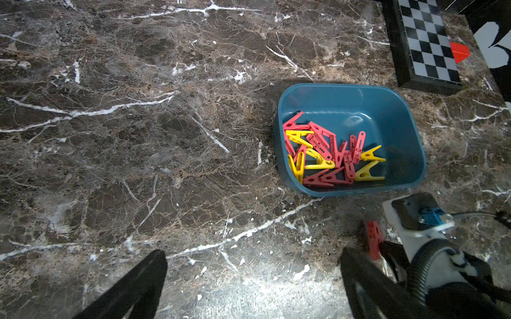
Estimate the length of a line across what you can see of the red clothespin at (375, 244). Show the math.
Real size ~ 6.1 cm
Edges: (373, 221), (377, 260)
Size in the image = sqrt((377 - 373)**2 + (260 - 221)**2) = 39 px
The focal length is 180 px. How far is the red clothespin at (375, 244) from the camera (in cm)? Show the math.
Depth = focal length * real size / size in the image = 180 * 6.1 / 39 = 28.2 cm
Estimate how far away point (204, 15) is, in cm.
36.4
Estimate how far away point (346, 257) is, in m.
0.091
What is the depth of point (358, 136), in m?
0.326
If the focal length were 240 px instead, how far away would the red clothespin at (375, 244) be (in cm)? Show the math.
Depth = focal length * real size / size in the image = 240 * 6.1 / 39 = 37.5 cm
